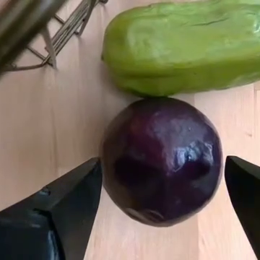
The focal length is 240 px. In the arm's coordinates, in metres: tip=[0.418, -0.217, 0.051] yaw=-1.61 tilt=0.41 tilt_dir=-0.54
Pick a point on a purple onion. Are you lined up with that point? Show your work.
Purple onion: pixel (162, 160)
Where the gripper would land: (161, 170)
Gap right in the image ~ -0.001 m
Gap up in the image ~ 0.005 m
Image right, in the arm's axes = (cos(yaw), sin(yaw)) = (cos(-1.61), sin(-1.61)) = (-0.039, -0.999)
Image up, in the arm's axes = (-sin(yaw), cos(yaw)) = (0.999, -0.039)
Move = gap right * image right + gap up * image up = -0.001 * (-0.039, -0.999) + 0.005 * (0.999, -0.039) = (0.005, 0.001) m
Target = tip + move = (0.418, -0.217) + (0.005, 0.001) = (0.423, -0.216) m
Length of the move = sqrt(0.005**2 + 0.001**2) = 0.005 m
Lined up (within 0.02 m)? 0.005 < 0.02, so yes
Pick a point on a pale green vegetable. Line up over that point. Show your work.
Pale green vegetable: pixel (203, 45)
Where the gripper would land: (161, 170)
Gap right in the image ~ 0.022 m
Gap up in the image ~ 0.061 m
Image right, in the arm's axes = (cos(yaw), sin(yaw)) = (cos(-1.61), sin(-1.61)) = (-0.039, -0.999)
Image up, in the arm's axes = (-sin(yaw), cos(yaw)) = (0.999, -0.039)
Move = gap right * image right + gap up * image up = 0.022 * (-0.039, -0.999) + 0.061 * (0.999, -0.039) = (0.060, -0.024) m
Target = tip + move = (0.418, -0.217) + (0.060, -0.024) = (0.478, -0.241) m
Length of the move = sqrt(0.060**2 + (-0.024)**2) = 0.065 m
Already lined up (within 0.02 m)? 0.065 >= 0.02, so no
